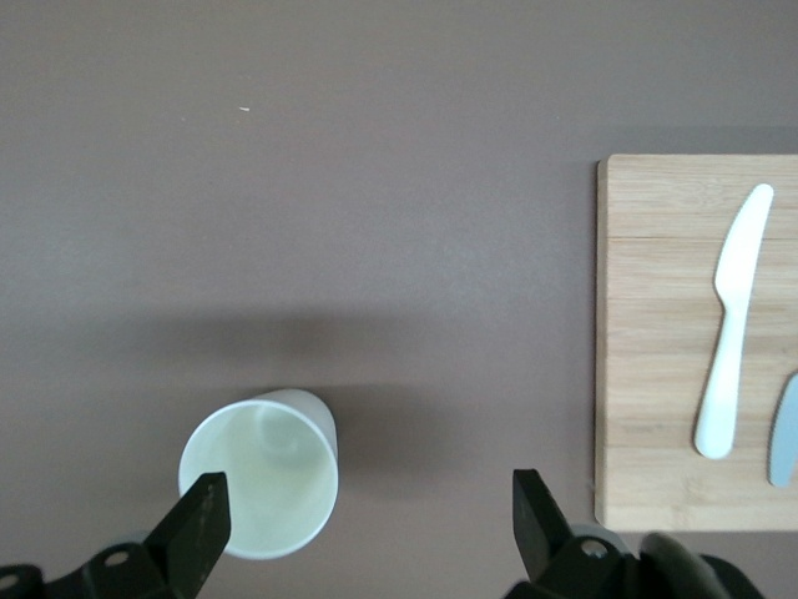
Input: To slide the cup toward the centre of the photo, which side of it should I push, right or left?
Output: Left.
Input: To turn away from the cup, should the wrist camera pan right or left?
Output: Right.
